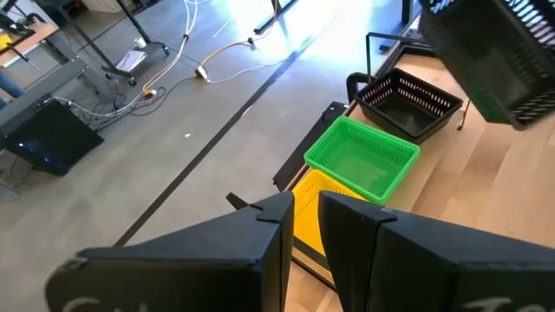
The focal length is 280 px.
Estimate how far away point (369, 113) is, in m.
0.557
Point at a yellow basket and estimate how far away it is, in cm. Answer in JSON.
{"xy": [316, 182], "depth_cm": 49.7}
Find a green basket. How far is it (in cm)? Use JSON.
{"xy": [362, 156], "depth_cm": 53.2}
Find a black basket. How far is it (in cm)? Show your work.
Position in the image: (411, 107)
Edges: (366, 86), (444, 125)
Apparent size = √((444 - 366)² + (125 - 86)²) = 87 px
Actual size ≈ 16.4 cm
Distance = focal length × actual size / apparent size = 280 × 16.4 / 87 = 52.8 cm
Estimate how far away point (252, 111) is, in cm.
203.8
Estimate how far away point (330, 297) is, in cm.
45.2
